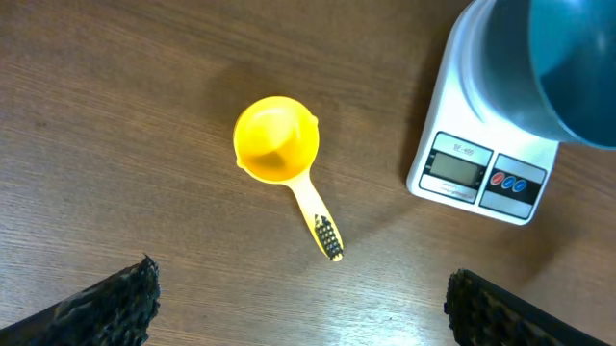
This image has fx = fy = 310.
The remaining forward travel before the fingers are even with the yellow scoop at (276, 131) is 16.9 centimeters.
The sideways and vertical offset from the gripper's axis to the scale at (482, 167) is 16.9 centimeters right and 5.5 centimeters down.
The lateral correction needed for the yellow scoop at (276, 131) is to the left.
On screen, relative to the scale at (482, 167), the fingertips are lower.
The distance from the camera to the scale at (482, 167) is 30.1 centimeters.
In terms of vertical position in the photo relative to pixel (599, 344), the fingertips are further up.
